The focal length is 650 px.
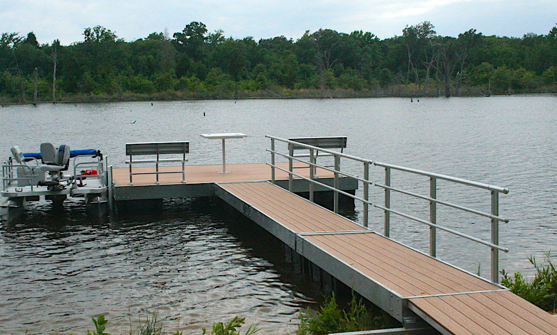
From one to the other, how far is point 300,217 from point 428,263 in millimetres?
2926

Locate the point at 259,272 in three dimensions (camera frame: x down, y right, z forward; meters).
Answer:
(1.45, -0.26, 8.96)

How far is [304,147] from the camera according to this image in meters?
10.2

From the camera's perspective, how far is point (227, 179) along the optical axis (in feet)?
43.4

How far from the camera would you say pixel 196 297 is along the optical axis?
7.86 meters

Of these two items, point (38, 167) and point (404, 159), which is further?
point (404, 159)

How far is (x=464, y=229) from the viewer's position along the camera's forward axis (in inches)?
470

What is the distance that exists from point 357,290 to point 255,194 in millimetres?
5085

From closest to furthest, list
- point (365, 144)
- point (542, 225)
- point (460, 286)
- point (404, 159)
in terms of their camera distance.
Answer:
point (460, 286), point (542, 225), point (404, 159), point (365, 144)

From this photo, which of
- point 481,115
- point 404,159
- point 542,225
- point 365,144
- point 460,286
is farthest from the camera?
point 481,115

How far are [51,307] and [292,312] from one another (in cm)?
281

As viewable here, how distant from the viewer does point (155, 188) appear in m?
12.2

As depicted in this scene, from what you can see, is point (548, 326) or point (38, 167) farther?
point (38, 167)

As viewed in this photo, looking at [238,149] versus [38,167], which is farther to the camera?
[238,149]

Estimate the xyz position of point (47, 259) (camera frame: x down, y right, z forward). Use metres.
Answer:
(1.38, -3.49, 9.77)

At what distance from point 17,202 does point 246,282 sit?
19.9 ft

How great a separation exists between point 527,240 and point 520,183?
23.8 ft

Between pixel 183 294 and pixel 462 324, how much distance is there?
3.90 m

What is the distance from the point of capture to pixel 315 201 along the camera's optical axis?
13.2 meters

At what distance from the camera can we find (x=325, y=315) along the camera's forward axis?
6.18 metres

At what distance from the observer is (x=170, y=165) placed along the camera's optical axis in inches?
867

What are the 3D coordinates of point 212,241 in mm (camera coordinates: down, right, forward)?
(1233, -1111, 10849)

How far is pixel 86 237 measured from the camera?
36.6 ft
